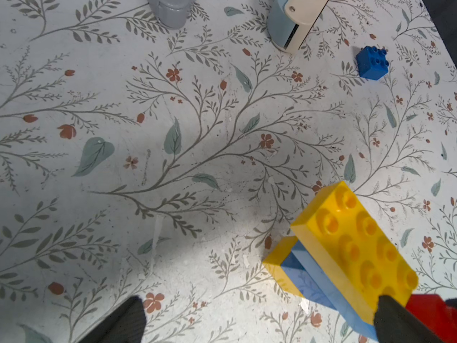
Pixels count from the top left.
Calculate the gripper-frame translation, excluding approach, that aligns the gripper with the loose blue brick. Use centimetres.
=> right 14.8, up 6.5
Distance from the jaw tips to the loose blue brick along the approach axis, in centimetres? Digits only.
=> 27.4
